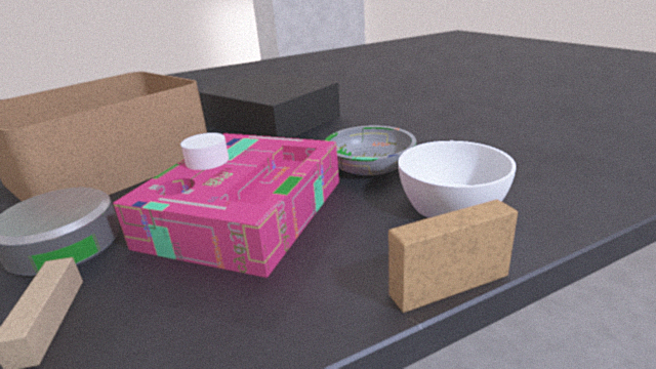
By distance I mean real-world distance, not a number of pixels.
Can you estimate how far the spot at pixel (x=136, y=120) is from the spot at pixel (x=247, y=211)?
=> 216 millimetres
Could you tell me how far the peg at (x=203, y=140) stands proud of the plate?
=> 20 millimetres
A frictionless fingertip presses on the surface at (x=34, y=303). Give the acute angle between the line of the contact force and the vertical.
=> 0°
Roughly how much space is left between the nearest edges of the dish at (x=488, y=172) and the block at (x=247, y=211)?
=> 64 millimetres
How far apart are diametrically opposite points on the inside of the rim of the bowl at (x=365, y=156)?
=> 88 millimetres
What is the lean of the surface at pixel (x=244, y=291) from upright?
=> 90°
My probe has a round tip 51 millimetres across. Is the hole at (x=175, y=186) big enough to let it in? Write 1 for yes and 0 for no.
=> 0
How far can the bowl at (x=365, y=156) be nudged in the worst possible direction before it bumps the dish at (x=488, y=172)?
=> 20 millimetres
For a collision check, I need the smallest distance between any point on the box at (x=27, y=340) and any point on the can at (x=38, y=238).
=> 15 millimetres
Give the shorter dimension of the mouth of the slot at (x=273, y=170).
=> 37 millimetres
